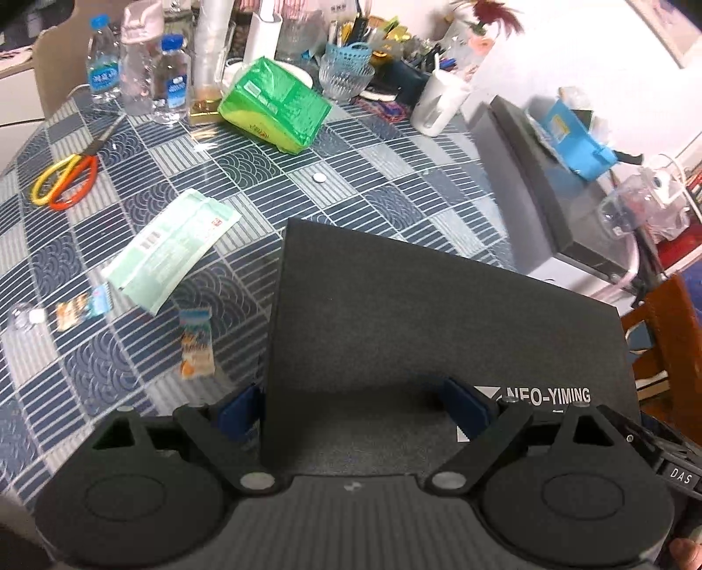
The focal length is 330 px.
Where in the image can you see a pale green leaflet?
[171, 248]

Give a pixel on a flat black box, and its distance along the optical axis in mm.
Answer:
(439, 316), 166 mm

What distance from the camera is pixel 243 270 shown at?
333 millimetres

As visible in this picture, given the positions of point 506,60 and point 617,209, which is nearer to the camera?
point 617,209

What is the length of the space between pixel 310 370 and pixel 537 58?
991 mm

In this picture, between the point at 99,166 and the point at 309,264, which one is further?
the point at 99,166

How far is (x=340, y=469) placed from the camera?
0.405 feet

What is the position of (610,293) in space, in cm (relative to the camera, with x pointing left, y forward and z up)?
(-62.0, 60.9, 3.4)

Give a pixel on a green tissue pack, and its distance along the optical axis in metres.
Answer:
[277, 105], 0.368 metres

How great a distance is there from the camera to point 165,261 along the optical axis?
293 mm

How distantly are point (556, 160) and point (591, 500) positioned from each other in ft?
2.759

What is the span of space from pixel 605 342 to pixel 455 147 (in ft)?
1.676

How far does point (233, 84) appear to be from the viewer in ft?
1.096

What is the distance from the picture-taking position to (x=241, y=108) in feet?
1.140

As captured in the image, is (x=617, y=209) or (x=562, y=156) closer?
(x=617, y=209)

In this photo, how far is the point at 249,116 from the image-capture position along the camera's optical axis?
1.173 ft

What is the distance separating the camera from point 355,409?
13.4 centimetres

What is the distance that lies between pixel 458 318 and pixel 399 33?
65.5 centimetres

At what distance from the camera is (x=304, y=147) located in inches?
15.66

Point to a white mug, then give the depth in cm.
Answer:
(439,103), 49.0 cm

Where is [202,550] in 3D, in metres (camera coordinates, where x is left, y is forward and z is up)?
(0.024, 0.038, -0.039)

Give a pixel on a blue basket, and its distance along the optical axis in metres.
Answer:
(351, 55), 0.500 metres
